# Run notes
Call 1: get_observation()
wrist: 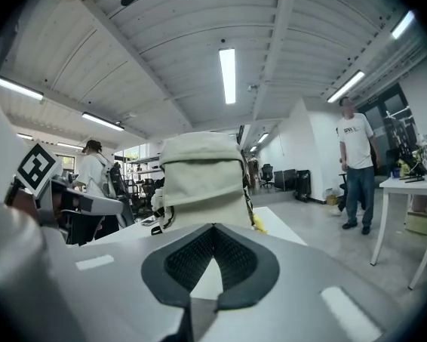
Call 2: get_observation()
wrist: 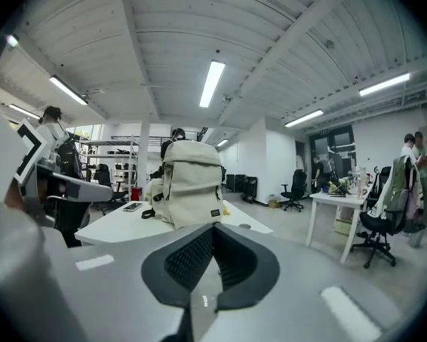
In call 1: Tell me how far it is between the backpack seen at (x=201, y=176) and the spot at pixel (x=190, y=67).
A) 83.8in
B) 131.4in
A
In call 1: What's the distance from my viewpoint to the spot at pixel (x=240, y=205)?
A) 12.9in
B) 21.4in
A
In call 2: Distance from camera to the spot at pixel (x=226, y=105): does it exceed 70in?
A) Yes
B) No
A
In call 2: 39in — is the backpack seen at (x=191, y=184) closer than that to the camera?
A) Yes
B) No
A
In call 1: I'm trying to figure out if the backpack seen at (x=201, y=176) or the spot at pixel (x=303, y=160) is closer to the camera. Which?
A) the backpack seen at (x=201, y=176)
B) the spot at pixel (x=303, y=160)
A
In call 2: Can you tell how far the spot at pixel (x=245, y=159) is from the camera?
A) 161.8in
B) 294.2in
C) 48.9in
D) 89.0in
A
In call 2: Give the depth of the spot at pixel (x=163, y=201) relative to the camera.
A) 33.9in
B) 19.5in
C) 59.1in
B
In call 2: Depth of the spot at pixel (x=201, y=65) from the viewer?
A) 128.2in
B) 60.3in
B
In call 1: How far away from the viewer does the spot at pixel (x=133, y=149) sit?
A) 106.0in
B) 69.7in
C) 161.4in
C
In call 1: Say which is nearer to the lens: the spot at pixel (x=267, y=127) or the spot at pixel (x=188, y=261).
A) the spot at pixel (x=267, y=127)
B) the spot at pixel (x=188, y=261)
B
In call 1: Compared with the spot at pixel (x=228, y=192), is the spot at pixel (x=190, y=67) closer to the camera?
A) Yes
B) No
B
